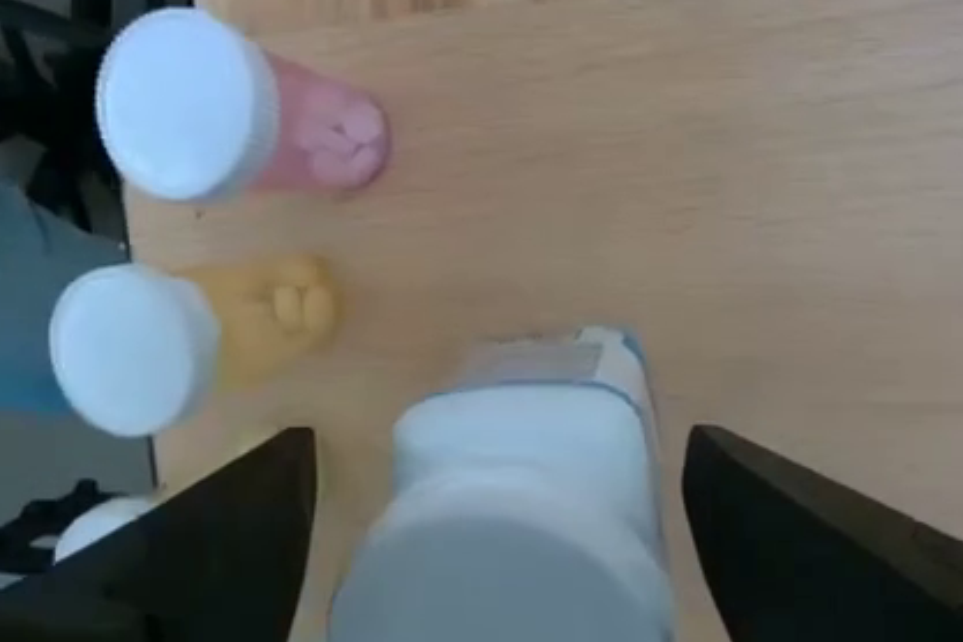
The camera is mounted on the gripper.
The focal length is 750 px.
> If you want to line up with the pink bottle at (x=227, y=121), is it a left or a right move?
left
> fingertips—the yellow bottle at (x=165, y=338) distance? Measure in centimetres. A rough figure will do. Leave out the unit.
5
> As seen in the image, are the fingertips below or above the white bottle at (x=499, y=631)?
above
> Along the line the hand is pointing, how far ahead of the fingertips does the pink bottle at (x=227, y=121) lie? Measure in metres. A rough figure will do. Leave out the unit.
0.01
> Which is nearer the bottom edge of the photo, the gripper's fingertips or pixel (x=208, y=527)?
pixel (x=208, y=527)
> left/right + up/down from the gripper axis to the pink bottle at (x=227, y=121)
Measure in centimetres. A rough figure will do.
4 left, 5 up
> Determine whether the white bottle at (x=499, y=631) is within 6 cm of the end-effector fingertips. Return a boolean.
true
